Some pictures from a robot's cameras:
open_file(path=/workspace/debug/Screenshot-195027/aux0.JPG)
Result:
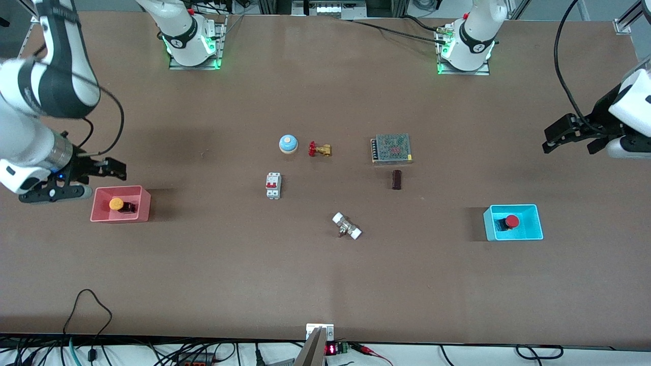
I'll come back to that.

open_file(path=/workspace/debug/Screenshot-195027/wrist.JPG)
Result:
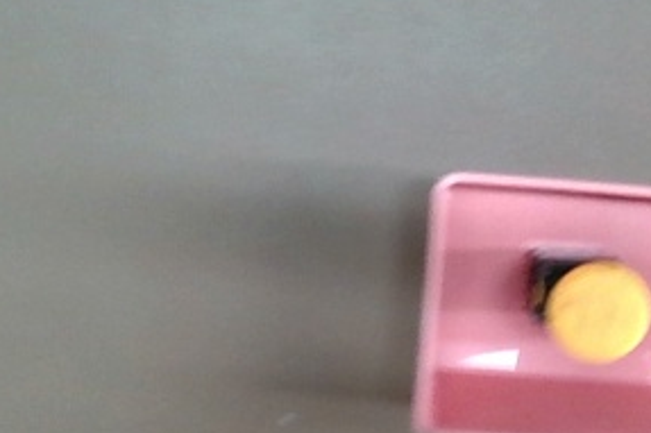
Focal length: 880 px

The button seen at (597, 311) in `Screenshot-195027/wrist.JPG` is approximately 41 millimetres in width.
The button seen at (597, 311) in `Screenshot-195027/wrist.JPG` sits 342 millimetres from the camera.
